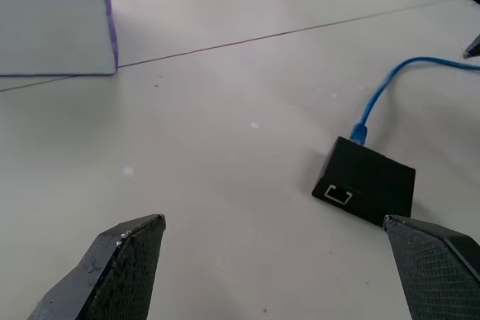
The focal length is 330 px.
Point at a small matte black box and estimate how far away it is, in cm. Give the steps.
Pixel: (364, 183)
Edges: (324, 165), (411, 204)
Apparent size = sqrt((411 - 324)^2 + (204 - 165)^2) = 95 px
Actual size: about 5.7 cm
Distance from the camera = focal length * actual size / apparent size = 330 * 5.7 / 95 = 19.8 cm
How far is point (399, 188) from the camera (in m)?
0.20
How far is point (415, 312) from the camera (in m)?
0.09
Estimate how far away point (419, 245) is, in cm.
8.1
